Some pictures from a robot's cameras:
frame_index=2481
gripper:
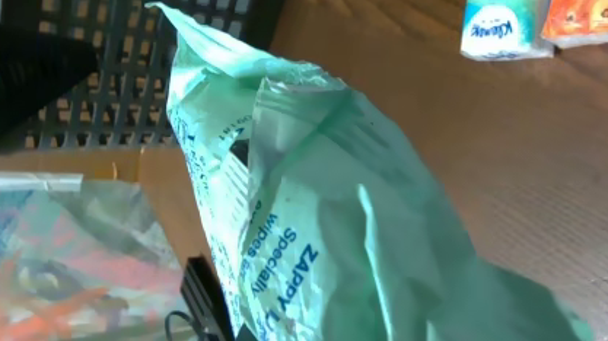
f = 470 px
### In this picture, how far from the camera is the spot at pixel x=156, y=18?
I'd estimate 45.2 centimetres.

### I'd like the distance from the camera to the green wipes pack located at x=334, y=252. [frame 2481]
About 7.0 centimetres.

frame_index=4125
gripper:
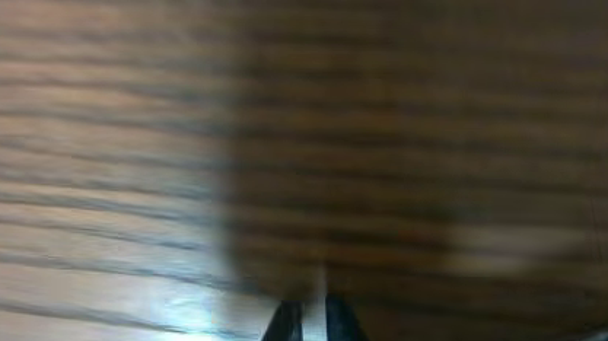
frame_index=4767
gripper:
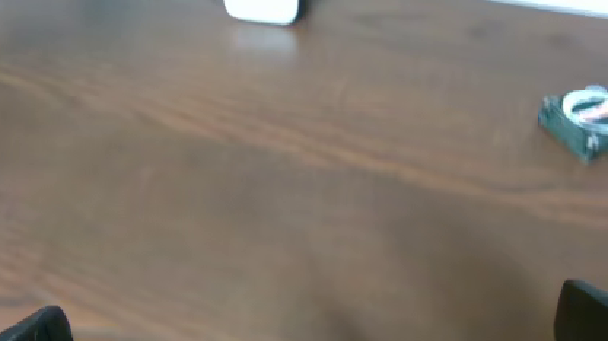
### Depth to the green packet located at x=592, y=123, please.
Close to 40.3 centimetres.

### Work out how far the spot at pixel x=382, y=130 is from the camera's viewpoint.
Approximately 42.9 centimetres.

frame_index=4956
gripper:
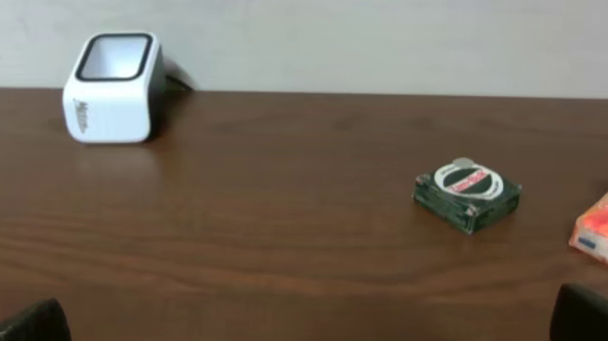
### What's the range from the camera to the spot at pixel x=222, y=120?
It's 55.5 centimetres away.

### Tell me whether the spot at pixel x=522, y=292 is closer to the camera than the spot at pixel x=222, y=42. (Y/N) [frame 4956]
Y

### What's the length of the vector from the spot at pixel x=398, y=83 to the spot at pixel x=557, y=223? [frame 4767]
My estimate is 19.9 centimetres.

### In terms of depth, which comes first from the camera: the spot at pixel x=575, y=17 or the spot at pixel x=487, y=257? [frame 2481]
The closer one is the spot at pixel x=575, y=17.

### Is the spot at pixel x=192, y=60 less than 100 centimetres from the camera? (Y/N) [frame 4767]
Y

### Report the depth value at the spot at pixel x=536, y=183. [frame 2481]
Around 28.7 centimetres.

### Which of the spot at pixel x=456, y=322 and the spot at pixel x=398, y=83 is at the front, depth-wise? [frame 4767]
The spot at pixel x=456, y=322 is the nearer one.

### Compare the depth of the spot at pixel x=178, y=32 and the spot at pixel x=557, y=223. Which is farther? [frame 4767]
The spot at pixel x=178, y=32 is more distant.

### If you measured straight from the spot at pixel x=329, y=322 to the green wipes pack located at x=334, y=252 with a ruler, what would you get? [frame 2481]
About 1.0 centimetres.

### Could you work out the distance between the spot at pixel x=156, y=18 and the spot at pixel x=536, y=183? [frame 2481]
About 36.2 centimetres.

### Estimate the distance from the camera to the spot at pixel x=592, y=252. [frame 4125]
9.6 centimetres.

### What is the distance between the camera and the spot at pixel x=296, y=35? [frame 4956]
I'd say 58.5 centimetres.

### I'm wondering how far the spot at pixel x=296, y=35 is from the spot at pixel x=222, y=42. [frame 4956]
Around 9.5 centimetres, point to point.

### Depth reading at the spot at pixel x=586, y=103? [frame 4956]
59.5 centimetres.

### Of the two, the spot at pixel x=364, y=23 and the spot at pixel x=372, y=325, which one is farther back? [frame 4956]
Farther: the spot at pixel x=364, y=23

